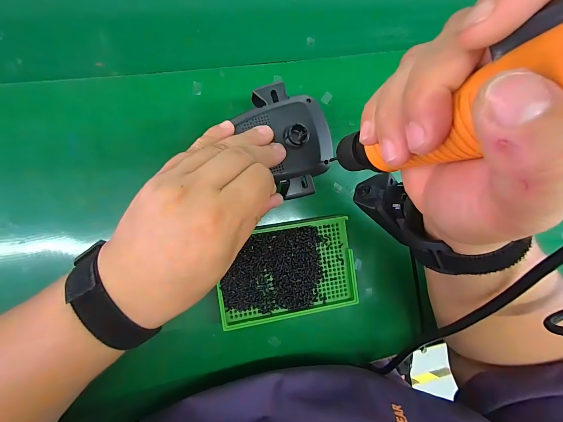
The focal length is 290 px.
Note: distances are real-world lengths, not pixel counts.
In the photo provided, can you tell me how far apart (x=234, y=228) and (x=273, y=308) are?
0.145m

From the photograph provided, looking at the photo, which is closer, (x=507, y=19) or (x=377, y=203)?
(x=507, y=19)

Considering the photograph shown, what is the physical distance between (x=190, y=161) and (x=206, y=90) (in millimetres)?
138

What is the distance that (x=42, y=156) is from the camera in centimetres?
26.9

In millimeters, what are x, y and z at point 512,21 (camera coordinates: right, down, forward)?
(70, -58, 89)

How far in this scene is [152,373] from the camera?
11.18 inches

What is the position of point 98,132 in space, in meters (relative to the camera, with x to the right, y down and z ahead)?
(-0.175, -0.075, 0.279)

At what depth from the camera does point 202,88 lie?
11.50 inches

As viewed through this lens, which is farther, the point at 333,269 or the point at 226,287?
the point at 333,269

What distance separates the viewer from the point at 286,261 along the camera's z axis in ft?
0.940

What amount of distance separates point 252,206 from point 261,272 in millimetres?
121

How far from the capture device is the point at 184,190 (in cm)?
17.1

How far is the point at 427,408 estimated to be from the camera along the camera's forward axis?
224mm

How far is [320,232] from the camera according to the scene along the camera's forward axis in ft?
0.983

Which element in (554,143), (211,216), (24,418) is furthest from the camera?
(24,418)

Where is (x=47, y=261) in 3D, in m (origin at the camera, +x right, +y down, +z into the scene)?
(-0.222, 0.048, 0.276)

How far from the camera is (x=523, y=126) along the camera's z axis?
0.267 ft

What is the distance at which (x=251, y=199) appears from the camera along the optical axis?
17.9 centimetres

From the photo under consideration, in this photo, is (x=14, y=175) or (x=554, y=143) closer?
(x=554, y=143)

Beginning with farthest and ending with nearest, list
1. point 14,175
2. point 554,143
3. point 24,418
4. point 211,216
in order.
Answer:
point 14,175, point 24,418, point 211,216, point 554,143

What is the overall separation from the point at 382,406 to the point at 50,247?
32.1 centimetres

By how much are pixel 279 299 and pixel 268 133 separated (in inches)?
6.37

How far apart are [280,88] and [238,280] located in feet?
0.578
